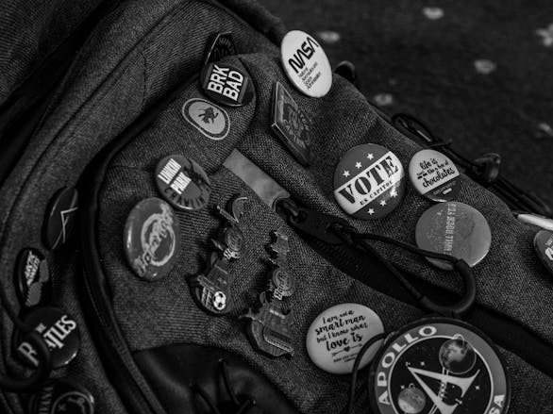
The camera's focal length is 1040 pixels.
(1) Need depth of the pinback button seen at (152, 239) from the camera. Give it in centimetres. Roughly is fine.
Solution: 51 centimetres
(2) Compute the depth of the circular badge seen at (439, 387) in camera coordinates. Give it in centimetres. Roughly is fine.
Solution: 54 centimetres
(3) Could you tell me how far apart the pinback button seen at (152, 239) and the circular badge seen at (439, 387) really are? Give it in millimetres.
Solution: 165 millimetres
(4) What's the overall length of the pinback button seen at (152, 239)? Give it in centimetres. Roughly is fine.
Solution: 4 centimetres
